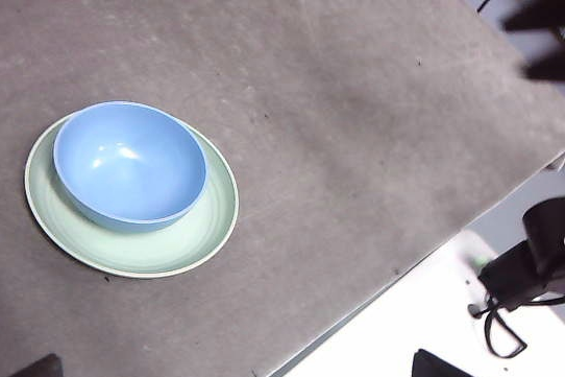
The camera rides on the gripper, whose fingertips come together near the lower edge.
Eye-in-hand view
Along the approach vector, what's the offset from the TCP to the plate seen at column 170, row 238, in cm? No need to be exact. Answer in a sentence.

The approach-axis offset between the TCP and the plate seen at column 170, row 238 is 33 centimetres.

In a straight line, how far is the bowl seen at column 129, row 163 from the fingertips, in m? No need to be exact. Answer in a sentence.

The bowl seen at column 129, row 163 is located 0.39 metres from the end effector's fingertips.

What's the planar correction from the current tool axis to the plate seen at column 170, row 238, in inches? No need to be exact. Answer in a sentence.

To center the plate seen at column 170, row 238 on the tool axis, the gripper moves 3 inches to the left and 3 inches down.

